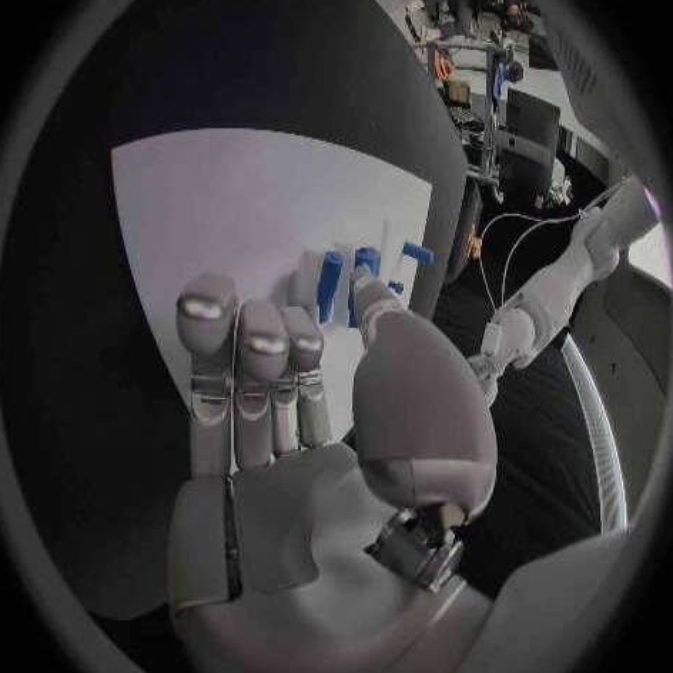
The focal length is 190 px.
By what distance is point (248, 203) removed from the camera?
0.091m

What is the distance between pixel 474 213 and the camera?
108.7 cm

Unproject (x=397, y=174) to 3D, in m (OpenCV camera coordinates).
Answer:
(0.069, -0.144, 0.178)

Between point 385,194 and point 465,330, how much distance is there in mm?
1932

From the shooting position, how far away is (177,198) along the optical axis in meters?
0.062

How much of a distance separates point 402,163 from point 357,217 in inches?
4.11

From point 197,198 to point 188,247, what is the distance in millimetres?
20

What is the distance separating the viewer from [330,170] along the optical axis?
11.9 centimetres

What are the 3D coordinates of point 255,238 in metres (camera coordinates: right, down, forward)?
(-0.048, -0.047, 0.103)

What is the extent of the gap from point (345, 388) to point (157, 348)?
0.775 ft

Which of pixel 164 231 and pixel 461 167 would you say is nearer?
pixel 164 231

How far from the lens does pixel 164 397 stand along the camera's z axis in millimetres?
92

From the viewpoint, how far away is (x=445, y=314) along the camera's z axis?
180.5cm

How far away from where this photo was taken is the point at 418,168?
217 mm

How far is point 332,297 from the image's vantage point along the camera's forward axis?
154 mm

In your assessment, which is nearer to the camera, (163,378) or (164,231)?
(164,231)

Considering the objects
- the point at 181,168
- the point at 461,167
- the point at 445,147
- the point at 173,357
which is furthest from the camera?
the point at 461,167

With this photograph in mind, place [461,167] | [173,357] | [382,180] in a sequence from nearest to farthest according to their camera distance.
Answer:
1. [173,357]
2. [382,180]
3. [461,167]

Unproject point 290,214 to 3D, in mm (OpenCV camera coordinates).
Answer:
(-30, -64, 113)

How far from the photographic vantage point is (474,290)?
2.365 m

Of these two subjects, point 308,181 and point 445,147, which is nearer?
point 308,181

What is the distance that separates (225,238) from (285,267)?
0.150 ft

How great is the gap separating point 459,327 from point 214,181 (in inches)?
81.02
